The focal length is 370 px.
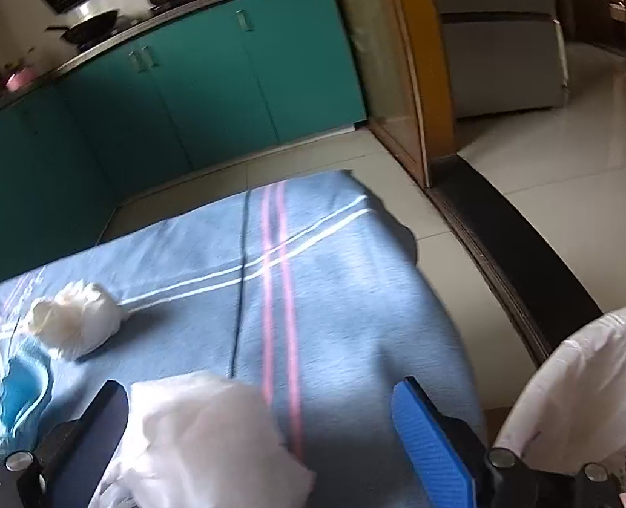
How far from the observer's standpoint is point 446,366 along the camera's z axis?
0.567 ft

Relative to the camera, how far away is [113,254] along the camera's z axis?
0.349 metres

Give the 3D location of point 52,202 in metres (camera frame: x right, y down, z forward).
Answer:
(-0.949, -0.214, 1.130)

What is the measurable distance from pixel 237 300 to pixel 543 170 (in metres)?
1.313

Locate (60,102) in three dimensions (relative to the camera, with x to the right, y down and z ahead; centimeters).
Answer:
(-107.4, -70.3, 126.9)

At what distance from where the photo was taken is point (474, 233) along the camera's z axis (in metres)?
0.972

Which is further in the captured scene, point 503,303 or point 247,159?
point 247,159

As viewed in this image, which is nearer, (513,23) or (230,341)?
(230,341)

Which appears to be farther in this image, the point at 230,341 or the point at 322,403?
the point at 230,341

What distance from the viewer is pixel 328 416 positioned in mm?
168

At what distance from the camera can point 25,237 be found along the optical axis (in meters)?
0.944

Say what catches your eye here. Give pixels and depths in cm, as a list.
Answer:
- white plastic bag (214, 460): 10.7 cm
- blue cloth (23, 394): 19.1 cm
- tissue (78, 321): 22.6 cm

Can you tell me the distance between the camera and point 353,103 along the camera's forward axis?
160.0 centimetres

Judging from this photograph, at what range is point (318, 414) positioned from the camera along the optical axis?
0.561 feet

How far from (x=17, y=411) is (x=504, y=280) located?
36.52 inches

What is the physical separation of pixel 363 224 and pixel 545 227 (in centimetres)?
95.1

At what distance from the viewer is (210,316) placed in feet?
0.802

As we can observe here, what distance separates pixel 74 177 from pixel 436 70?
1.455 meters
